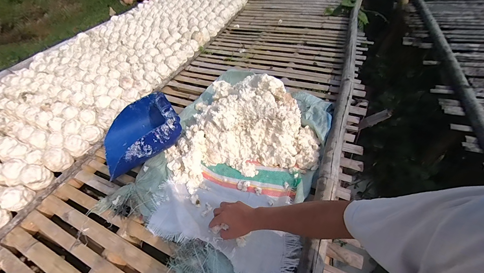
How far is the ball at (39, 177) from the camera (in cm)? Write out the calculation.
Endpoints: (19, 178), (54, 178)
Physical size: about 13.3 cm
Apparent size = 54 - 19 = 35 px
Focal length: about 210 px
Distance = focal length * physical size / apparent size = 210 * 13.3 / 35 = 79.8 cm
